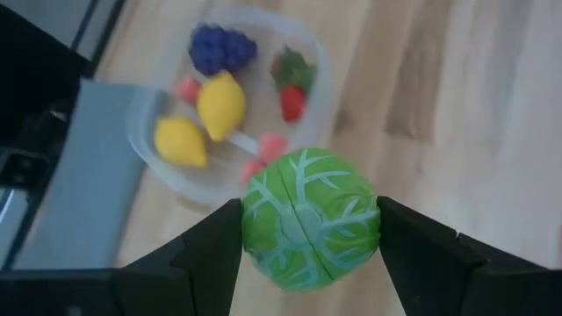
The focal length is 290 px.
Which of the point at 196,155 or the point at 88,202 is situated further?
the point at 88,202

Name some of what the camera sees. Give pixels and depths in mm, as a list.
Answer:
- cabbage [309,220]: 88 mm
- tupperware [145,132]: 304 mm

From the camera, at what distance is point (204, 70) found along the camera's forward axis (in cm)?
26.7

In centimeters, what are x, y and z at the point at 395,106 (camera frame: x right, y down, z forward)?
(9.8, -4.6, 24.6)

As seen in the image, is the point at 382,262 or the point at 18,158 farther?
the point at 18,158

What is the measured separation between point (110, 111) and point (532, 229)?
401 millimetres

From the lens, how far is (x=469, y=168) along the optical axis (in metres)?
0.218

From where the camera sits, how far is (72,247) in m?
0.299

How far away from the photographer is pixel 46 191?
328mm

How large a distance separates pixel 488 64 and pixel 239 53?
21.2 centimetres

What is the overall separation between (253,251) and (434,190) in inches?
7.10

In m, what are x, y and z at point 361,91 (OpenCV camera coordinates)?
(0.072, -0.062, 0.258)

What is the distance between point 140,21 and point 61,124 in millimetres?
164

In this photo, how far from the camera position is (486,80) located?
229mm

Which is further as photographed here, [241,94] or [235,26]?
[235,26]

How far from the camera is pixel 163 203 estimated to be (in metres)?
0.293

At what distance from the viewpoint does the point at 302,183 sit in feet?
0.303

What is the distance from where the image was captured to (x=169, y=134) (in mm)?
256
